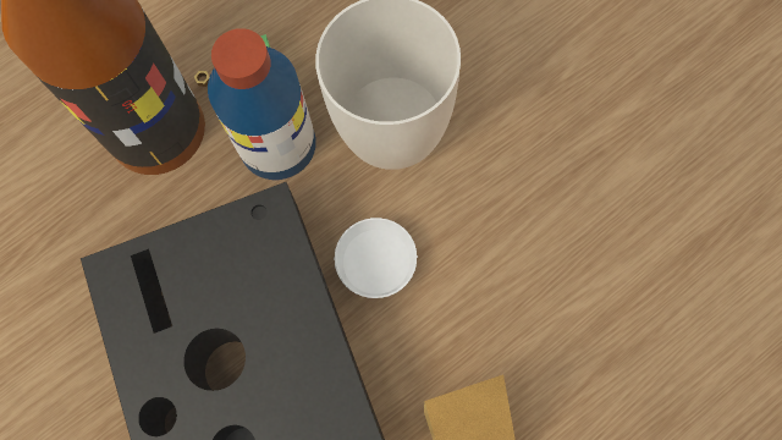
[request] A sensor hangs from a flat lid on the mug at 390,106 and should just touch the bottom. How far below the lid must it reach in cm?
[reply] 8.7
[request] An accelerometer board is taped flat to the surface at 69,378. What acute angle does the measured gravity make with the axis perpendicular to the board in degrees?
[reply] 0
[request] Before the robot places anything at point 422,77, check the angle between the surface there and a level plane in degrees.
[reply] 78
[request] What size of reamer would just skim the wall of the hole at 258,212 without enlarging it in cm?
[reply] 1.0
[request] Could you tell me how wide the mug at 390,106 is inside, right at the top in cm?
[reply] 8.1
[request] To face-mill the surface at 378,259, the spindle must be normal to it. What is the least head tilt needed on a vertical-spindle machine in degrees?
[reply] 0
